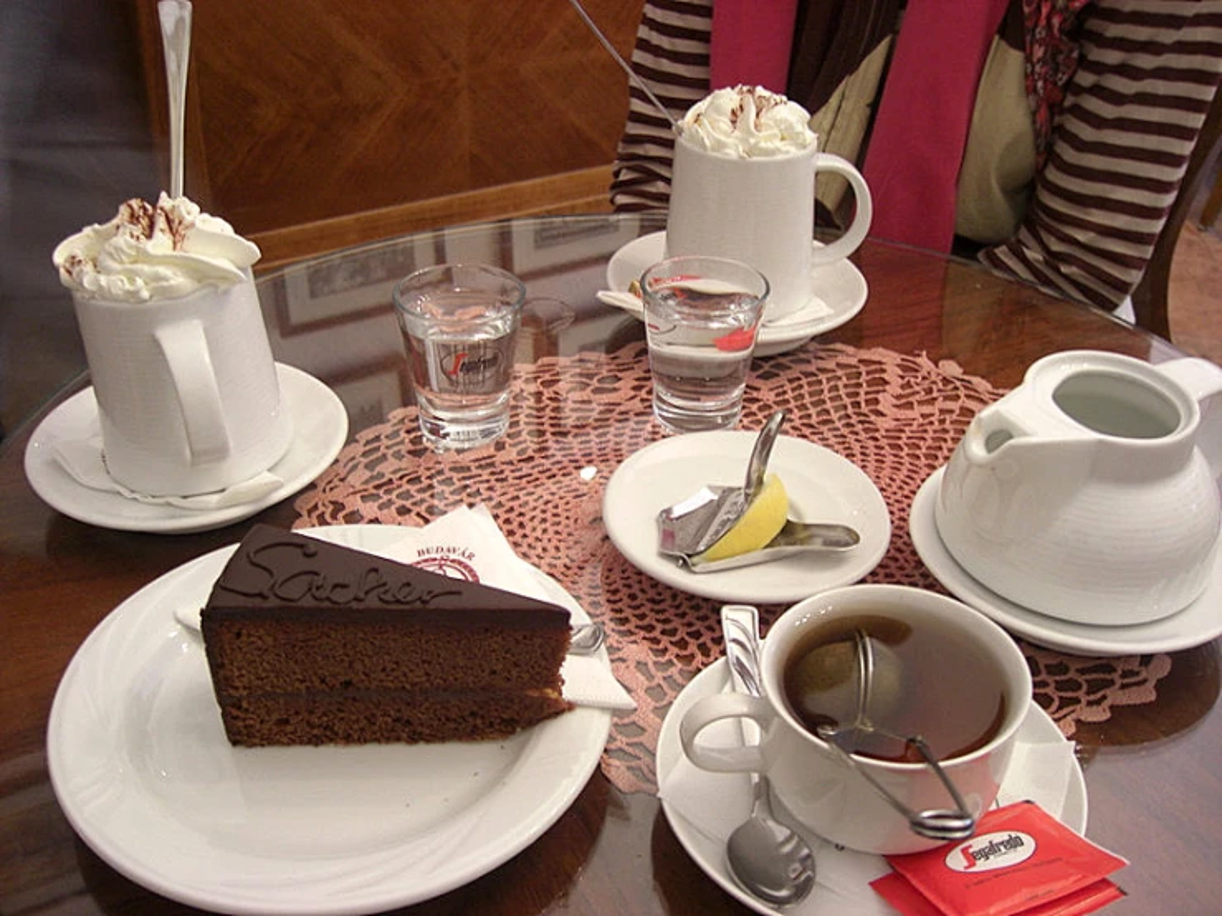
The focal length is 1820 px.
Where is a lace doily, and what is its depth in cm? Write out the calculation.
Position in the image: (614, 429)
Opposite edges: (329, 468), (1169, 660)
Size in the image = sqrt((1169 - 329)**2 + (660 - 468)**2) = 862 px
Actual size ~ 37.9 cm
Depth = focal length * actual size / size in the image = 1820 * 37.9 / 862 = 80.0 cm
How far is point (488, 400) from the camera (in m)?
0.82
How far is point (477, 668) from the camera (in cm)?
65.2
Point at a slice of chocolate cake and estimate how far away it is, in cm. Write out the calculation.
Position in the image: (371, 650)
Opposite edges: (202, 627), (559, 673)
Size in the image = sqrt((559 - 202)**2 + (673 - 627)**2) = 360 px
Actual size ~ 12.9 cm
Depth = focal length * actual size / size in the image = 1820 * 12.9 / 360 = 65.2 cm
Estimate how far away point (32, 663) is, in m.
0.67
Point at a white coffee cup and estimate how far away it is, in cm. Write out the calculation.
Position in the image: (822, 768)
Opposite edges: (696, 764), (1027, 672)
Size in the image = sqrt((1027 - 696)**2 + (764 - 672)**2) = 344 px
Actual size ~ 11.1 cm
Depth = focal length * actual size / size in the image = 1820 * 11.1 / 344 = 58.7 cm
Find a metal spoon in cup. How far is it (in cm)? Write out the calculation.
Position in the image: (761, 834)
Opposite edges: (735, 605), (778, 903)
Size in the image = sqrt((778 - 735)**2 + (903 - 605)**2) = 301 px
Actual size ~ 9.7 cm
Depth = focal length * actual size / size in the image = 1820 * 9.7 / 301 = 58.7 cm
